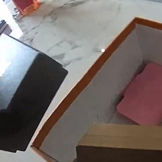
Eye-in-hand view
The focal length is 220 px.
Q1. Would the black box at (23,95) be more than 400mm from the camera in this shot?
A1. No

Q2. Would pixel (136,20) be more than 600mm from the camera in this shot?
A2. No

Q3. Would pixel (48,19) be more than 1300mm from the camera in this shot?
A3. No

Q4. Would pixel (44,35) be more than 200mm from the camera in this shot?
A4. Yes

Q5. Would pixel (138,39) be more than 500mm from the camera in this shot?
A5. No

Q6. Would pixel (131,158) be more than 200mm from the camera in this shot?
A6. No

